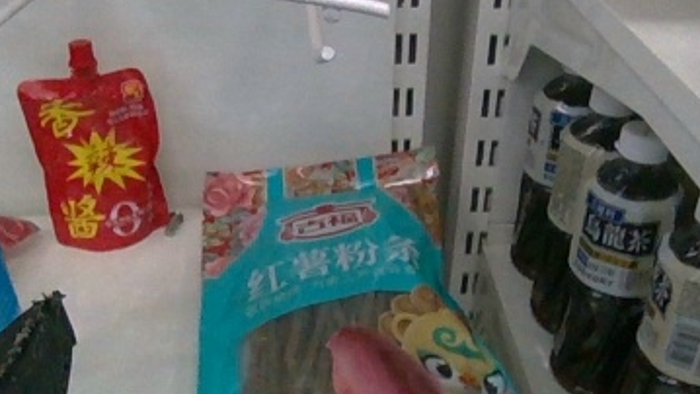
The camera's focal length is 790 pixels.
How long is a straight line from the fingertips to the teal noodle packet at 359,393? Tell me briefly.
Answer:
Roughly 36.0 centimeters.
